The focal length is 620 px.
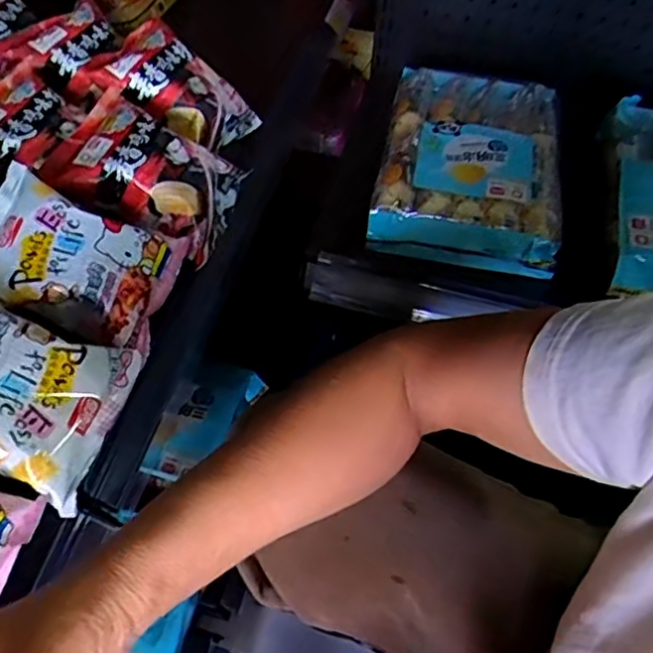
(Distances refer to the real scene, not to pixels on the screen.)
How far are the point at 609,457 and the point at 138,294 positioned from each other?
0.390 meters

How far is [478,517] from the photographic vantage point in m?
0.460

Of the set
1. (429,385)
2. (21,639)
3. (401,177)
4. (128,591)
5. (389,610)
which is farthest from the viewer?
(401,177)

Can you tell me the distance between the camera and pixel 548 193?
0.635 m

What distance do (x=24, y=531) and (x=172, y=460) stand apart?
0.344m

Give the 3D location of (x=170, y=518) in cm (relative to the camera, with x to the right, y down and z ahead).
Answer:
(-8.0, 9.8, 31.6)

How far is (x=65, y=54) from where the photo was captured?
66.4cm

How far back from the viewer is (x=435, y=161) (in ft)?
2.082

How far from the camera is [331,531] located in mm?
423

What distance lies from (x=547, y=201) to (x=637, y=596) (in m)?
0.428

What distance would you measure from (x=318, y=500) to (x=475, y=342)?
0.441ft

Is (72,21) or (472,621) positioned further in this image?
(72,21)

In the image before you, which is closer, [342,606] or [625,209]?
[342,606]

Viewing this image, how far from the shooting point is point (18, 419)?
439 millimetres

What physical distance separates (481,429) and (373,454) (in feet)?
0.223

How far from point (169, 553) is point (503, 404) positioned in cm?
19.8

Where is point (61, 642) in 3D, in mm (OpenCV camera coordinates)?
(-112, 133, 262)

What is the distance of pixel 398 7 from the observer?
2.582 feet

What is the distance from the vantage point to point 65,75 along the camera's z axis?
67.0cm

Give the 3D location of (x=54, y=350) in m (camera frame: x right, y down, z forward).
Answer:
(-0.203, 0.018, 0.463)

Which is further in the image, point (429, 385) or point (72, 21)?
point (72, 21)

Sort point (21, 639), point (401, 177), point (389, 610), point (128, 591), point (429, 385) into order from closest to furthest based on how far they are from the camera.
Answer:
point (21, 639)
point (128, 591)
point (429, 385)
point (389, 610)
point (401, 177)

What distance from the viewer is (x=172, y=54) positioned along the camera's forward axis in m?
0.674
